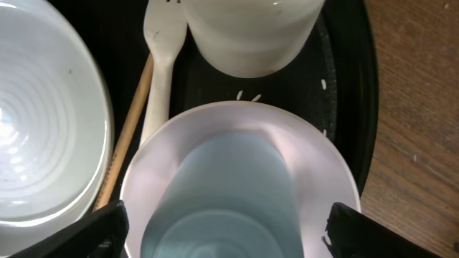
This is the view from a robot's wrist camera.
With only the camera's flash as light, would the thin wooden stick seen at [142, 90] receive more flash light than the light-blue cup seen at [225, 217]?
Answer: No.
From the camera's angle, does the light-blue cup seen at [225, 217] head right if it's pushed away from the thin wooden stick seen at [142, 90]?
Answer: Yes.
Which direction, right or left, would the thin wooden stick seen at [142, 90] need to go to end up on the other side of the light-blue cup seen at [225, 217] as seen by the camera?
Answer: Right.
